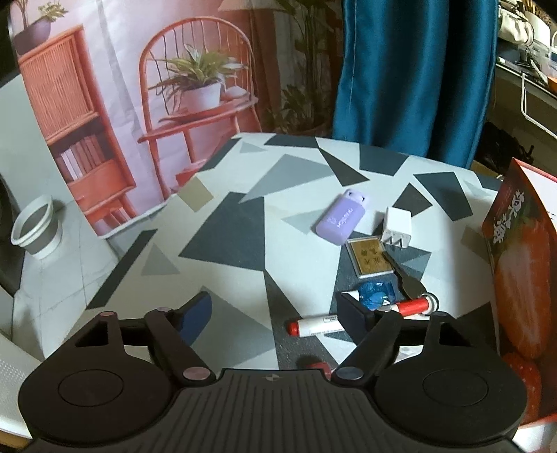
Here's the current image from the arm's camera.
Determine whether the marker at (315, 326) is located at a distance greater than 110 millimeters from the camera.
yes

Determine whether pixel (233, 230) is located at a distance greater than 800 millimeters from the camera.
no

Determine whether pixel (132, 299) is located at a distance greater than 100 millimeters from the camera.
yes

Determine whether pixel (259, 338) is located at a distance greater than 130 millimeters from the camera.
yes

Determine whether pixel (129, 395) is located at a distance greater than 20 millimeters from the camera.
yes

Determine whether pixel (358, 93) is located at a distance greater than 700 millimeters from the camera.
no

